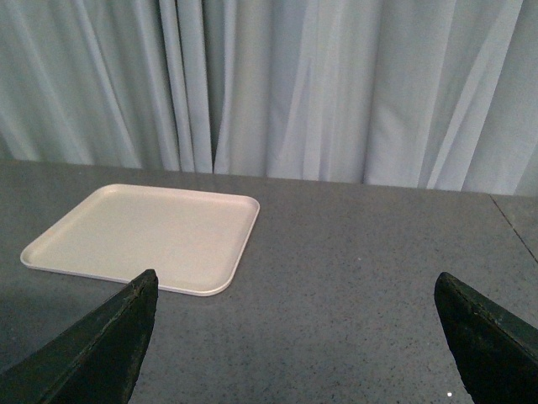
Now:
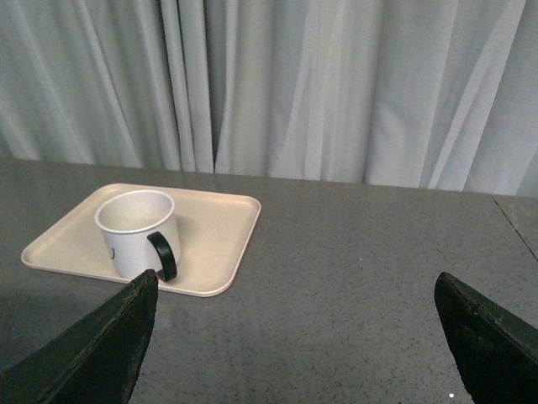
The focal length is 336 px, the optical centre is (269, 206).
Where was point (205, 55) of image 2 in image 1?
[204, 55]
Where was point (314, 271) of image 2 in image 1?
[313, 271]
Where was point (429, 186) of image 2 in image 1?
[428, 186]
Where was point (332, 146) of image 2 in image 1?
[331, 146]
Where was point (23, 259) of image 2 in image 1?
[22, 260]
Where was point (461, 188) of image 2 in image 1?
[459, 188]
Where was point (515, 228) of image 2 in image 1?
[513, 227]
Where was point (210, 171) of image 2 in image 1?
[209, 171]
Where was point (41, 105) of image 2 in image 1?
[40, 106]
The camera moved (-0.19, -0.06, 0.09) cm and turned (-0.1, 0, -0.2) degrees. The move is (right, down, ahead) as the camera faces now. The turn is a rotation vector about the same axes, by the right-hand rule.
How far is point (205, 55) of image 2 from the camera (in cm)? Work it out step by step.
Same point in image 1: (204, 55)
Lens distortion: small
With the camera's turn undone = (204, 55) rotated by (0.1, 0, 0.2) degrees = (204, 54)
Shift in x = 204 - 205 = -1 px, too small to triangulate
Depth ~ 55.4 cm
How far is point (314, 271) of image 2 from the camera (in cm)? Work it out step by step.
Same point in image 1: (313, 271)
Lens distortion: small
With the camera's turn undone = (313, 271) rotated by (0.1, 0, 0.2) degrees = (313, 271)
Shift in x = 313 - 314 = -1 px, too small to triangulate
Depth ~ 44.7 cm
